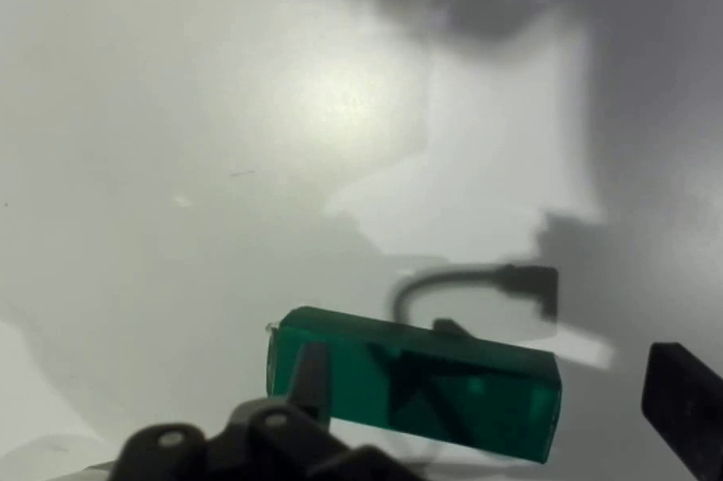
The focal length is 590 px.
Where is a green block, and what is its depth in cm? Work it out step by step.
Location: (460, 389)
Opposite edges: (269, 349), (558, 410)
Size in the image = sqrt((558 - 269)^2 + (410 - 349)^2) = 295 px
Real size ≈ 11.4 cm
Distance = focal length * real size / size in the image = 590 * 11.4 / 295 = 22.8 cm
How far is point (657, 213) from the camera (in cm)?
23.2
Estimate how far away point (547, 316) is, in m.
0.248
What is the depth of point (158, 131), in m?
0.261
